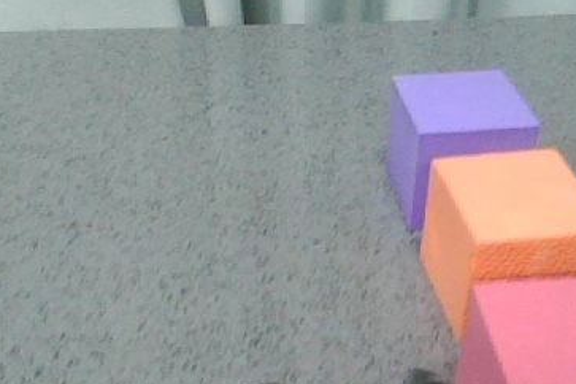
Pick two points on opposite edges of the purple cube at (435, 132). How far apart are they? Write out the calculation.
Real size: about 7.7 cm
Endpoints: (389, 166), (508, 80)
Apparent size = sqrt((508 - 389)^2 + (166 - 80)^2) = 147 px
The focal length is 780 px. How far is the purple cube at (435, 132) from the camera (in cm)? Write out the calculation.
Depth = focal length * real size / apparent size = 780 * 7.7 / 147 = 40.9 cm
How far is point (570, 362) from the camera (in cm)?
25.6
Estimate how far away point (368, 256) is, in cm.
39.1
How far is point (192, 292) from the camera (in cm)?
36.8
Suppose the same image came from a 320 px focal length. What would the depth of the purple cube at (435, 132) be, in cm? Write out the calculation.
Depth = focal length * real size / apparent size = 320 * 7.7 / 147 = 16.8 cm
